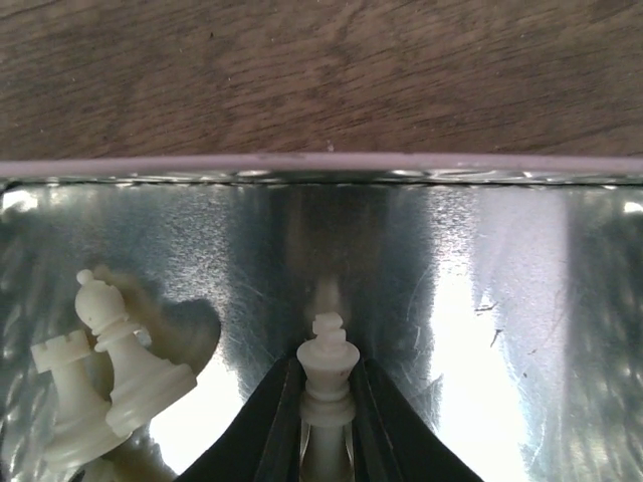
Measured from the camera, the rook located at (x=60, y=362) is 3.5 inches away.
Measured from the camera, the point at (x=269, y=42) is 3.7 inches away.
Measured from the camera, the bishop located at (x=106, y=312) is 3.5 inches away.
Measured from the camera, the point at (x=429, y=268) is 3.8 inches away.
